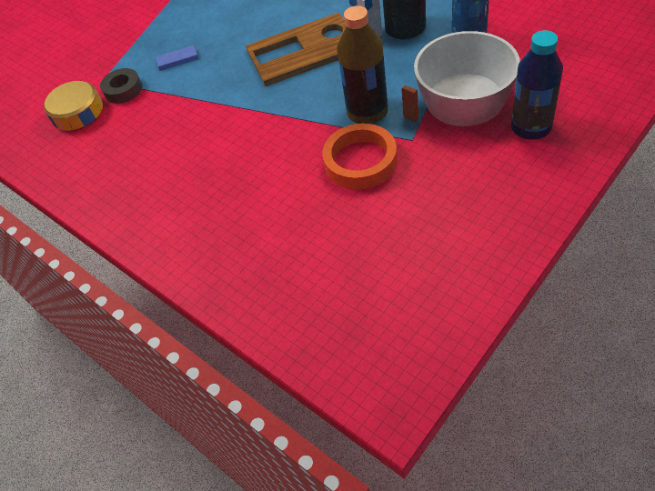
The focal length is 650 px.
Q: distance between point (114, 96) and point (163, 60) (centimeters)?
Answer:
Roughly 11 centimeters.
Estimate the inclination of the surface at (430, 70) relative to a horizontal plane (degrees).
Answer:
Roughly 75 degrees.
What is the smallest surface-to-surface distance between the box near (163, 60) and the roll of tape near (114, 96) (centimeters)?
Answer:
Roughly 4 centimeters.
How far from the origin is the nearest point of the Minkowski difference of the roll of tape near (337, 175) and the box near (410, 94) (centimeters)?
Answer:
Roughly 5 centimeters.
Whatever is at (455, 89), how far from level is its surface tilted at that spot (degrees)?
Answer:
Roughly 0 degrees.
